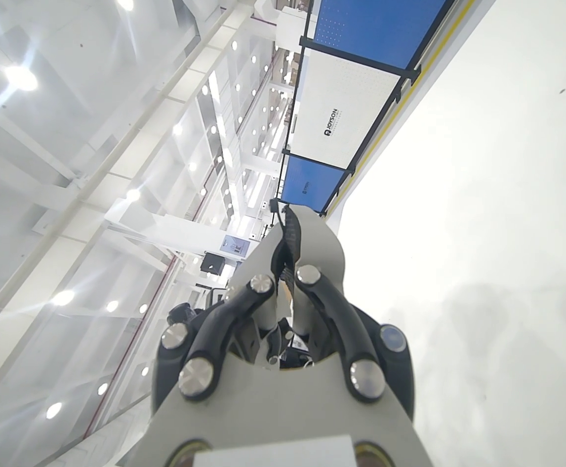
**Question:** If I'm looking through this camera, how far away is pixel 308,27? A rough figure will do. Reply in plain English.
**Answer:** Roughly 1.9 m from the viewpoint.

**Question:** I need to know which of pixel 260,0 and pixel 89,318 is farther from the camera. Reply in plain English.
**Answer:** Farther: pixel 260,0

**Question:** At what distance from the camera does pixel 72,226 appear? A rough figure will do. Reply in plain English.
**Answer:** Estimated at 5.0 m.

**Question:** does the camera sit more than 0.069 m from pixel 514,378
True or false?
**Answer:** true

**Question:** What's the camera depth reading for pixel 68,330? A rough figure will do. Reply in plain English.
**Answer:** I'd say 5.4 m.

